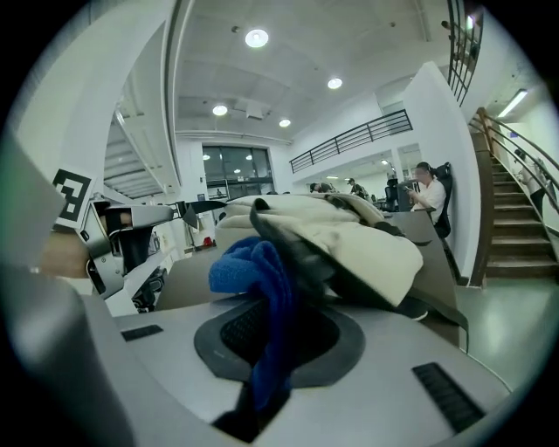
[request] does point (306, 137) sit further than 10 m away from the lens
Reply YES or NO.
[reply] NO
[request] does point (203, 116) sit further than 1.8 m away from the lens
Reply YES or NO.
[reply] YES
[request] does point (361, 140) sit further than 2 m away from the lens
Reply YES or NO.
[reply] YES
